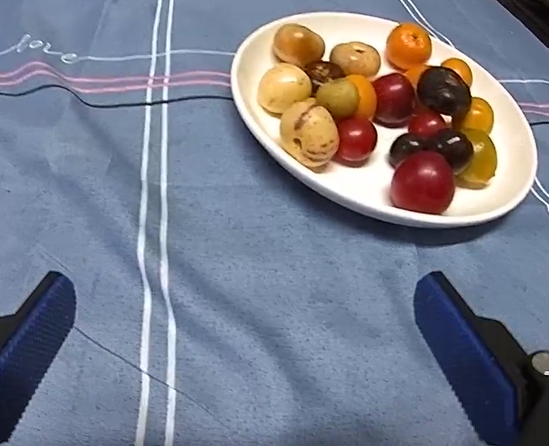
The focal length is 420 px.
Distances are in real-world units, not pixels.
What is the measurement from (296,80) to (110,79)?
0.521 ft

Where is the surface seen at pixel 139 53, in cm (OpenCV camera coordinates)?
(-12.2, -15.2, 34.4)

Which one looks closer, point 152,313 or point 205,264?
point 152,313

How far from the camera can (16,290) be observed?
0.655 ft

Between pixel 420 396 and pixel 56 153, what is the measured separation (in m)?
0.26

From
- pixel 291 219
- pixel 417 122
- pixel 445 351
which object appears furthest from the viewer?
pixel 417 122

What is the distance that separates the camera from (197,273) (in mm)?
227

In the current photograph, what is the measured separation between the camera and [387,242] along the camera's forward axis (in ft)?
0.85

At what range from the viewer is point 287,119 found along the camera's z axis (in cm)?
26.2

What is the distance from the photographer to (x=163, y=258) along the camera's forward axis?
8.96 inches

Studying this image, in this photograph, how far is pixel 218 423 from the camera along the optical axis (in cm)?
18.1

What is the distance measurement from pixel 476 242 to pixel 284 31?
0.22m

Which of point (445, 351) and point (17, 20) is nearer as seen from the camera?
point (445, 351)

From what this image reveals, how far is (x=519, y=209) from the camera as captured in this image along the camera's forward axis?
29.0cm

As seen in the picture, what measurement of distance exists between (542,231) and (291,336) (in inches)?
8.34

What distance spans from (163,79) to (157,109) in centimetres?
3.7

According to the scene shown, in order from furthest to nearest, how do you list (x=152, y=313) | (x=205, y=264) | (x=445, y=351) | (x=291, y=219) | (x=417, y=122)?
(x=417, y=122) → (x=291, y=219) → (x=205, y=264) → (x=152, y=313) → (x=445, y=351)

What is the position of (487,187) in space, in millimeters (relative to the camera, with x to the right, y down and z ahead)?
(163, -22, 292)

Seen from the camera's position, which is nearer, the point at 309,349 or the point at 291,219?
the point at 309,349

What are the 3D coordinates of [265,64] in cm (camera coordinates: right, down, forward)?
(-0.6, -13.1, 33.2)

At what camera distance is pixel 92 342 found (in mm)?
193

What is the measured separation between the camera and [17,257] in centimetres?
21.1

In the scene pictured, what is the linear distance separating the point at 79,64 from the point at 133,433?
1.004ft
